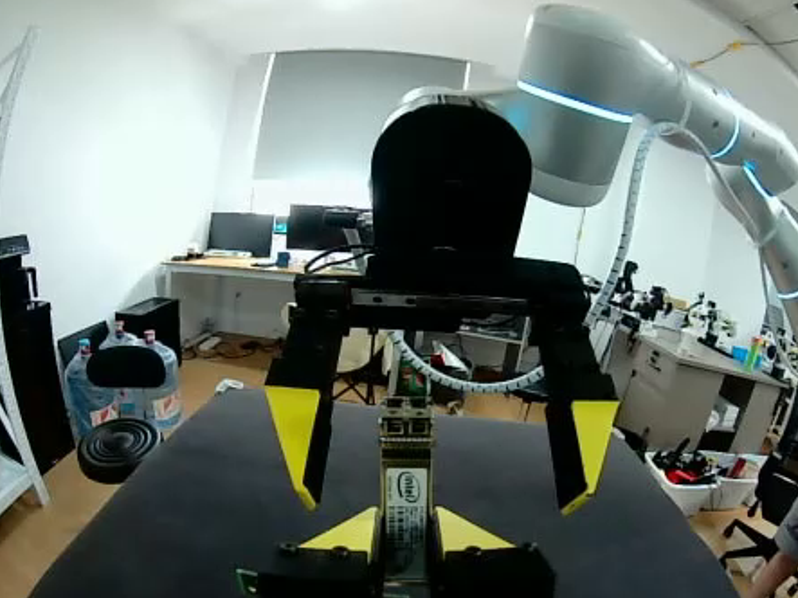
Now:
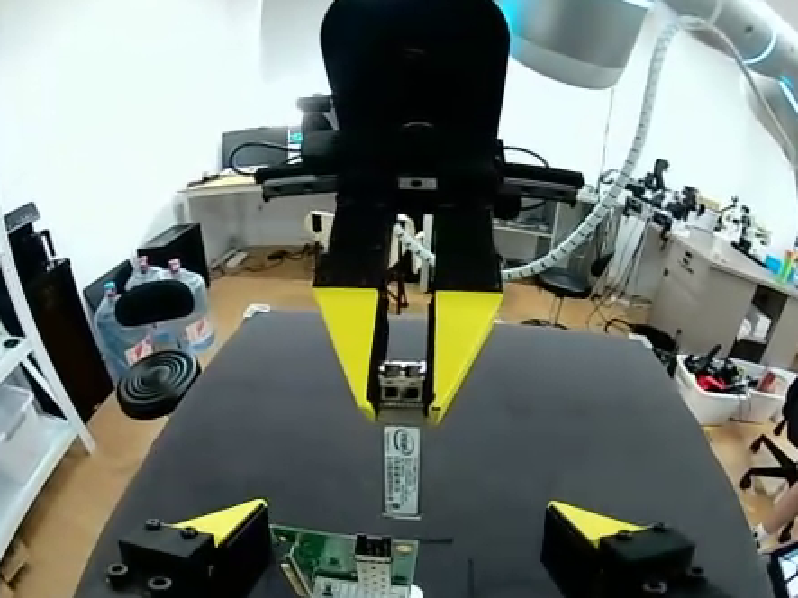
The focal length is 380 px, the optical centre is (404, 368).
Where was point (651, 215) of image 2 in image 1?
[619, 318]
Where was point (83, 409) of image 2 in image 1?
[42, 460]
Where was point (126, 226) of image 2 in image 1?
[109, 286]
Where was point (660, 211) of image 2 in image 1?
[628, 313]
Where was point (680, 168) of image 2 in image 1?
[648, 270]
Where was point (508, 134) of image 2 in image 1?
hidden
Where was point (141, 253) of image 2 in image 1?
[119, 317]
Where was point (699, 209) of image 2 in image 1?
[667, 309]
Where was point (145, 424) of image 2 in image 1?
[99, 487]
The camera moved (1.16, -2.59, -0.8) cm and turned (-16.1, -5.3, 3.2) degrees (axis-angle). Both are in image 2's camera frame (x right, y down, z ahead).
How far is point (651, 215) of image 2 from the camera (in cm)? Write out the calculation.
Match in image 1: (619, 318)
Lens distortion: too large to triangulate
Depth by eye: about 169.1 cm
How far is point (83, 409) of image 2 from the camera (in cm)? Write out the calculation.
Match in image 1: (42, 460)
Lens distortion: too large to triangulate
Depth by eye: about 131.3 cm
